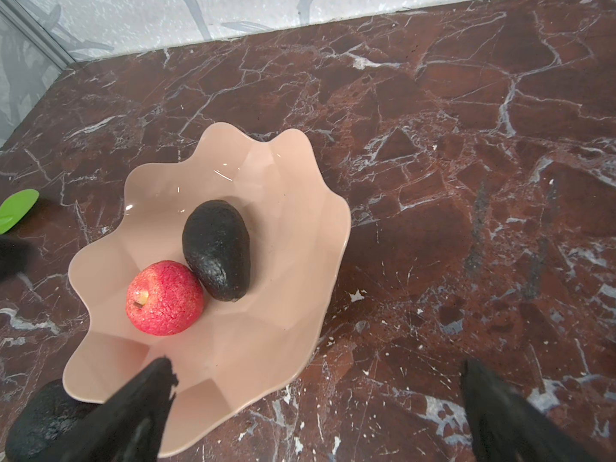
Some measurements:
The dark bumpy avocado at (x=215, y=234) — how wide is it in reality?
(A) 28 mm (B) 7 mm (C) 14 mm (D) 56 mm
D
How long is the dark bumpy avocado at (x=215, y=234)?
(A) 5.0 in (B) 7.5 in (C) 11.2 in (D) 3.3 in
D
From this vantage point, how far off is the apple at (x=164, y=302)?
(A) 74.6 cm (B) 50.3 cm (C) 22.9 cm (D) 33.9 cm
C
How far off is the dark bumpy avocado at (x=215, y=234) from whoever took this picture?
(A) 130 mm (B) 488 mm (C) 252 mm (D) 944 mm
C
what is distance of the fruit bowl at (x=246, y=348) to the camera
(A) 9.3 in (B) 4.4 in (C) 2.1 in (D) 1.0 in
A
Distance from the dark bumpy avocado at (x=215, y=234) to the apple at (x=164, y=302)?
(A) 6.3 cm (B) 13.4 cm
A
